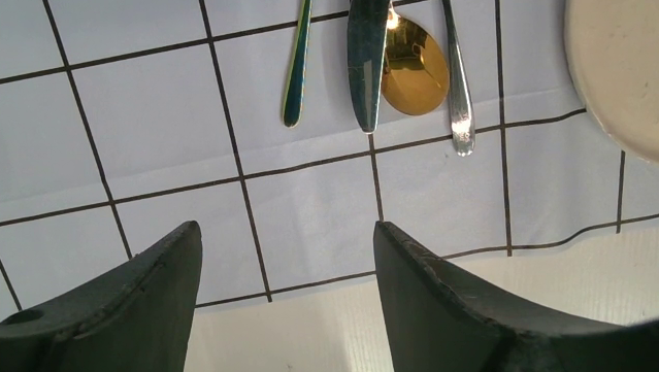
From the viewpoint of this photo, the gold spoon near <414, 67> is 24.6 centimetres away.
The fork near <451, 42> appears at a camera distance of 25.9 centimetres.
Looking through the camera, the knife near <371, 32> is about 24.2 centimetres away.
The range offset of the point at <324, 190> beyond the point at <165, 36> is 4.3 centimetres.
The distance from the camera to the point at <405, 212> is 29.3 centimetres.
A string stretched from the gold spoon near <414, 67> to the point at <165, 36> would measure 13.8 centimetres.
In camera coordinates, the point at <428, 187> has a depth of 28.9 centimetres.
